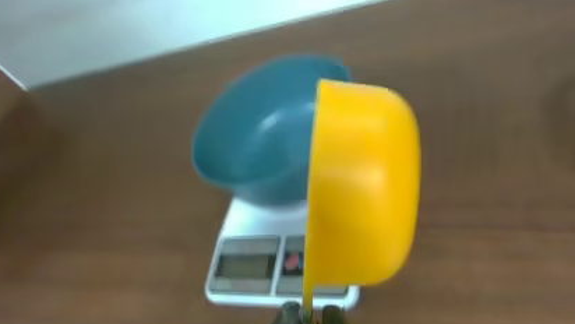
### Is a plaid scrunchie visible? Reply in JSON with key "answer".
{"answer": "no"}

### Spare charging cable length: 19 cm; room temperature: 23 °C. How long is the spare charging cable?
The spare charging cable is 19 cm long.

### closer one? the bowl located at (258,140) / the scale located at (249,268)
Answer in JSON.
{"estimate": "scale"}

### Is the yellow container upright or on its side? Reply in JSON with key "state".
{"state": "on its side"}

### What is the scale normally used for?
Weighing things

